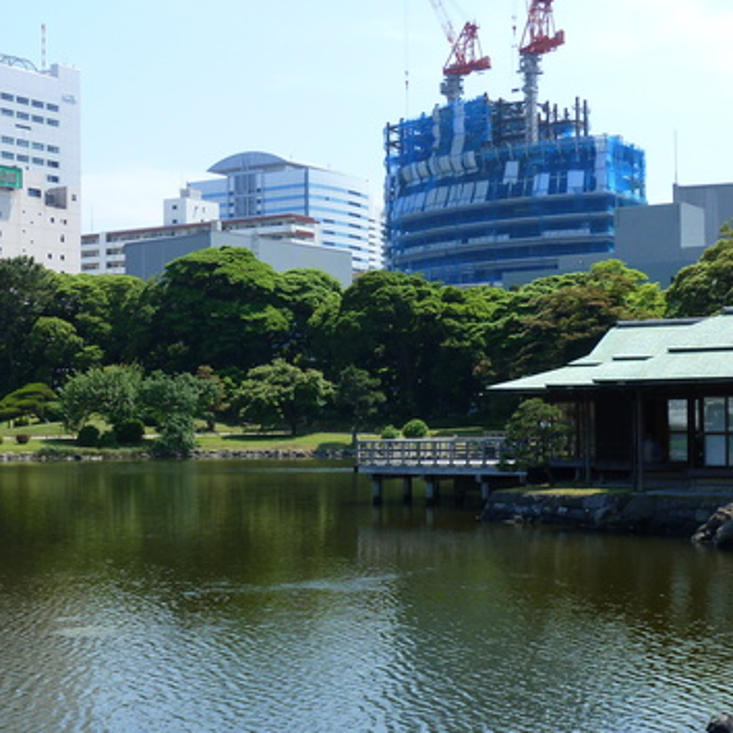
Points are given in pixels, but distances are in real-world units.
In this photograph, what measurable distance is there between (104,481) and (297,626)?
3482 centimetres

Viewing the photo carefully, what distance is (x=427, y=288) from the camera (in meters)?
79.4

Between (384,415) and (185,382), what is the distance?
13.7 metres

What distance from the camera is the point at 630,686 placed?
49.0 feet

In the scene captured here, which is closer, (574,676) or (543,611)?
(574,676)

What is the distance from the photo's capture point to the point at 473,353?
76.4 m

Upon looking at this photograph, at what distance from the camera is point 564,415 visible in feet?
122

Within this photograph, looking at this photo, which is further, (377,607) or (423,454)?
(423,454)

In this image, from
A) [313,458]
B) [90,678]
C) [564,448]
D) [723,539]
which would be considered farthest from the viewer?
[313,458]

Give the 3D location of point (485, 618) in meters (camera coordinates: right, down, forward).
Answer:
(1.93, 4.08, 19.35)

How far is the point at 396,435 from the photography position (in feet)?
234

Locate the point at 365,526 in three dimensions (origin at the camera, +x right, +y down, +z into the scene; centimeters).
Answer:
(-3, 447, 3312)

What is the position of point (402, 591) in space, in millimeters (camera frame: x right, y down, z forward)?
(670, 4168, 22056)

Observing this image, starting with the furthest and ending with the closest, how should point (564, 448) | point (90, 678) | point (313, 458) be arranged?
point (313, 458), point (564, 448), point (90, 678)

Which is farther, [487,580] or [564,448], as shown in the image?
[564,448]

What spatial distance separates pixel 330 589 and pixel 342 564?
330 cm

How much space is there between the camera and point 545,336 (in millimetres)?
64343

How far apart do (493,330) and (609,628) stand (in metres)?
56.8

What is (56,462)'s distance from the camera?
66542mm

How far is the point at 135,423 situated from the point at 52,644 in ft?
189

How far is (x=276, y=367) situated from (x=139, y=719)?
2560 inches

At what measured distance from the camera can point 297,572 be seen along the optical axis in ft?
80.4

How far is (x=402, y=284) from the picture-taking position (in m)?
78.4
